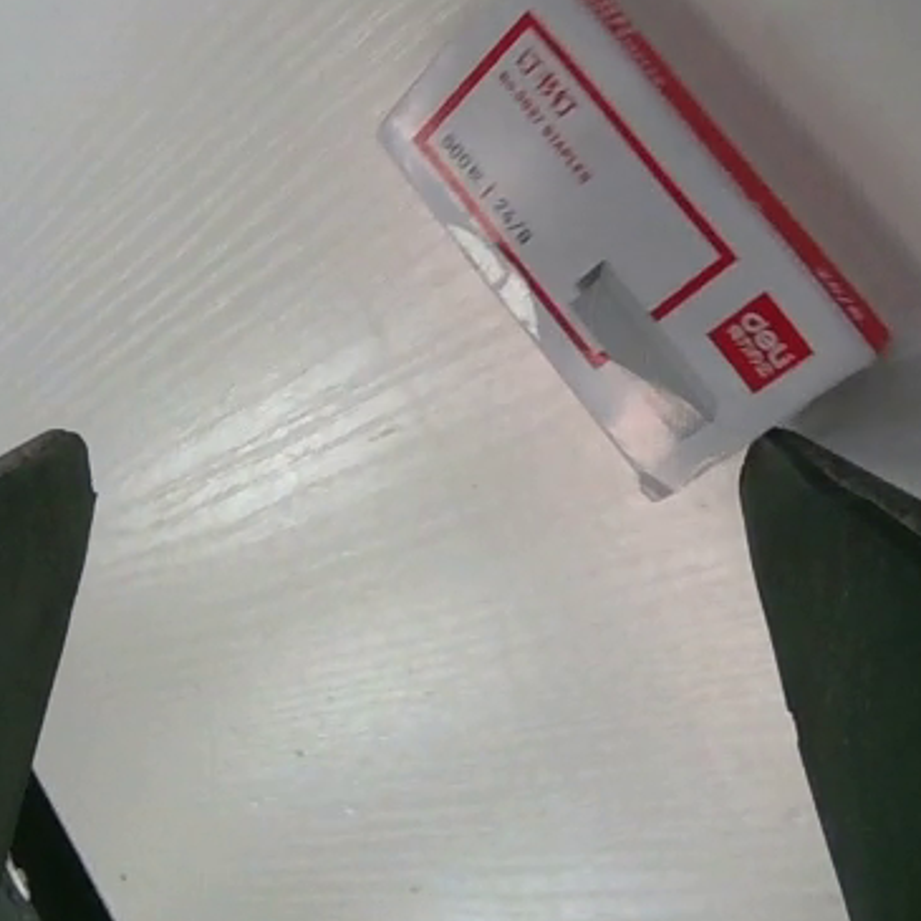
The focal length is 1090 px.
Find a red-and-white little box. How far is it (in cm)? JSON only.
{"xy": [634, 248], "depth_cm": 14.6}
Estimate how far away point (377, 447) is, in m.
0.20
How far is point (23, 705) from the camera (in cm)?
12.3
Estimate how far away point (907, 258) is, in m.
0.14
